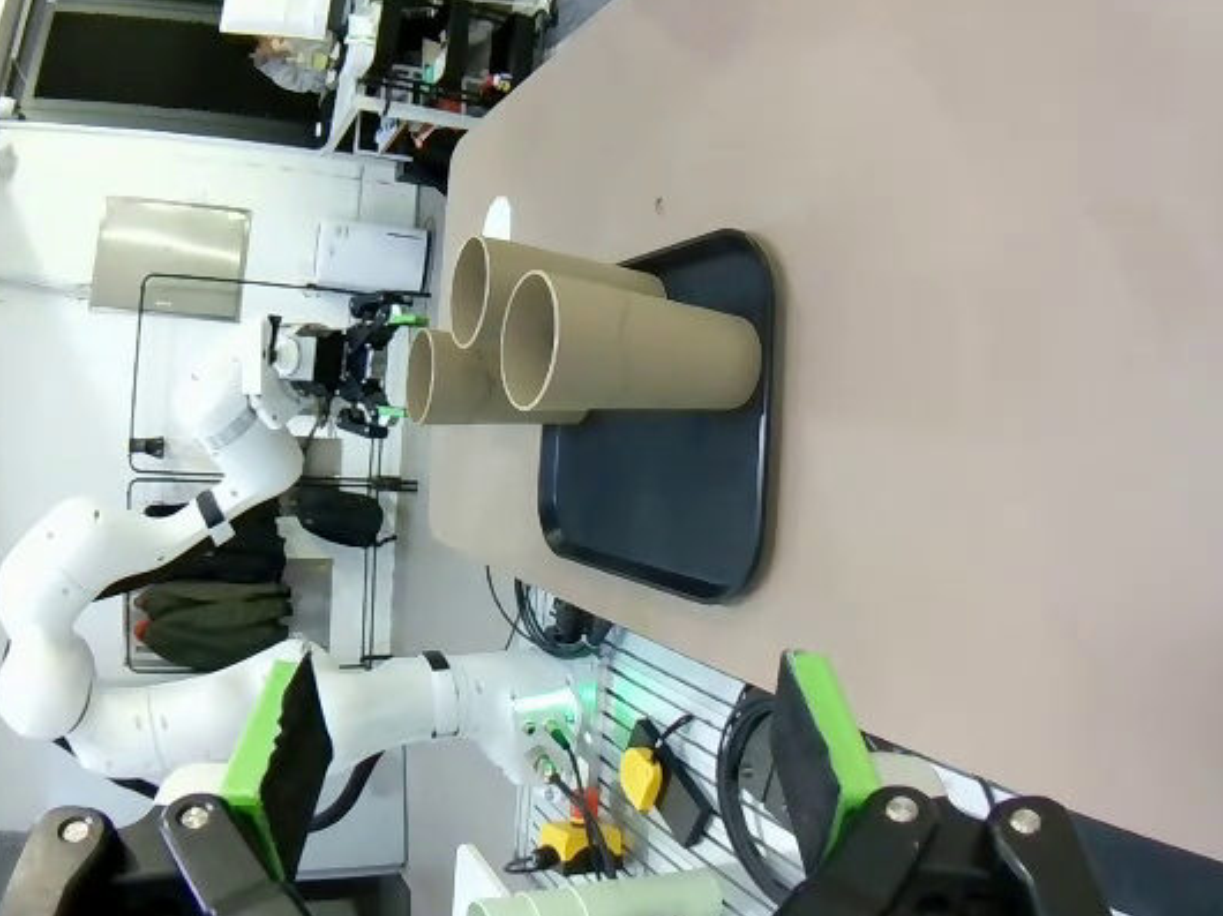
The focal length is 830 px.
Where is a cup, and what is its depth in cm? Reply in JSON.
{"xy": [587, 347], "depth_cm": 47.9}
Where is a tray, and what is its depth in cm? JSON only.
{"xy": [654, 497], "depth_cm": 65.8}
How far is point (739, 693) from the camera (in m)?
0.756
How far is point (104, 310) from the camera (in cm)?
382.7
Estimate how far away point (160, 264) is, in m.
3.927
